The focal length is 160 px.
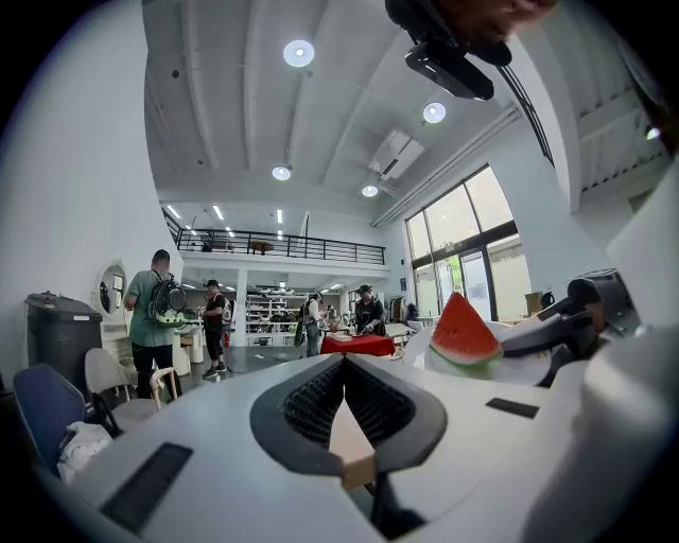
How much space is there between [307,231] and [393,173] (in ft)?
11.485

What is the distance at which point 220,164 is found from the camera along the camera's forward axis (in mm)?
4124

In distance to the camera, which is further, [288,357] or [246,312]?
[246,312]

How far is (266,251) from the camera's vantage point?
16.896 ft

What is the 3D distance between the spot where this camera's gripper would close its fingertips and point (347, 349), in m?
1.742

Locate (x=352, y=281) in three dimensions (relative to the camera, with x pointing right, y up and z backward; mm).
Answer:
(416, -318, -6589)

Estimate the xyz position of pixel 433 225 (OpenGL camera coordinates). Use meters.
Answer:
(2.930, 1.573, -4.695)

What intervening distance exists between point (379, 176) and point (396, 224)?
1.877 m

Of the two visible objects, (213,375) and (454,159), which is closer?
(213,375)

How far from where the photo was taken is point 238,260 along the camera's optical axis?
434.7cm

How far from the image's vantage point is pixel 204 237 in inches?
167.16

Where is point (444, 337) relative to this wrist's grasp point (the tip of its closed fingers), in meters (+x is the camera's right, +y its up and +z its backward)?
(0.100, -0.015, -0.039)

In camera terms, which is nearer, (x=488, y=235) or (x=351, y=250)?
(x=488, y=235)

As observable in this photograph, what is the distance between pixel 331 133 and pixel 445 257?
4.999 meters

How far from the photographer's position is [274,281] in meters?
5.674

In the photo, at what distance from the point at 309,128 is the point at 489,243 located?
5.754 metres

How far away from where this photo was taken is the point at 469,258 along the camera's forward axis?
3.675m

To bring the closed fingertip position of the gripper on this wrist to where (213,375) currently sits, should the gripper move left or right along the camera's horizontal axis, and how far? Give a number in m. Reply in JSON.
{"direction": "left", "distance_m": 2.112}

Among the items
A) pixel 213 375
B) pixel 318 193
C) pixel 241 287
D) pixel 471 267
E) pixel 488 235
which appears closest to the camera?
pixel 213 375

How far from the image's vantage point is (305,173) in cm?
517.9

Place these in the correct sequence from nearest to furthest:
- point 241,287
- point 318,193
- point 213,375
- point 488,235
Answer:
point 213,375
point 488,235
point 241,287
point 318,193

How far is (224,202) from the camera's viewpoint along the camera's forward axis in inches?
184.69

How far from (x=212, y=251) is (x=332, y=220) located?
437.4 centimetres

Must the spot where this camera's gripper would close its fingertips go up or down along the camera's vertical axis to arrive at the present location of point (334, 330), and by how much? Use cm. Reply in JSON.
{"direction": "down", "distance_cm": 71.4}

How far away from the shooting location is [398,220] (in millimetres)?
5776

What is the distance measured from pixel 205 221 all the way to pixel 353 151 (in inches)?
251.22

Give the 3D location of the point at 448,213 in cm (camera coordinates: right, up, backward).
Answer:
(319.5, 182.9, -420.9)
